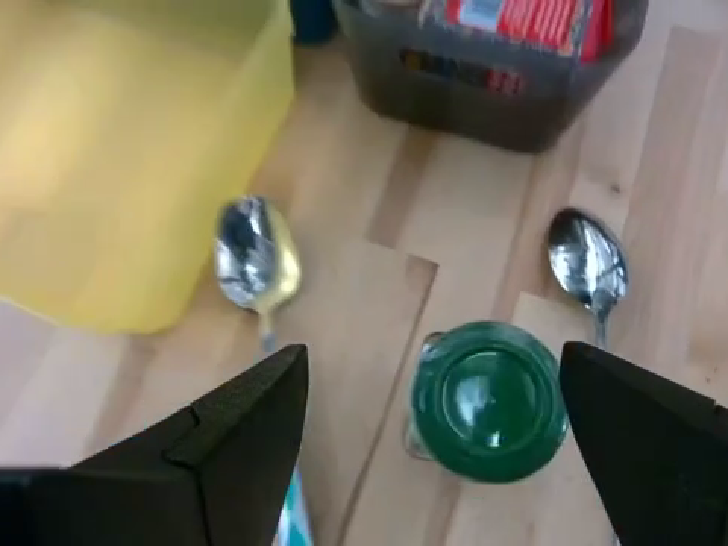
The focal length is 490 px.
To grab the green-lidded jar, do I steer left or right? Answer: I'm going with right.
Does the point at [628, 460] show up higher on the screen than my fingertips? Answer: No.
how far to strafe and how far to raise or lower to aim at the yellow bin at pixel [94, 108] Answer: Move 18.5 cm left and 5.1 cm up to align with the yellow bin.
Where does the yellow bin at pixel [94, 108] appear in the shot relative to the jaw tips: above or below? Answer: In the shot, the yellow bin at pixel [94, 108] is above the jaw tips.
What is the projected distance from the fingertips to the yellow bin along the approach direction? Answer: Roughly 20.6 cm ahead of the tips.
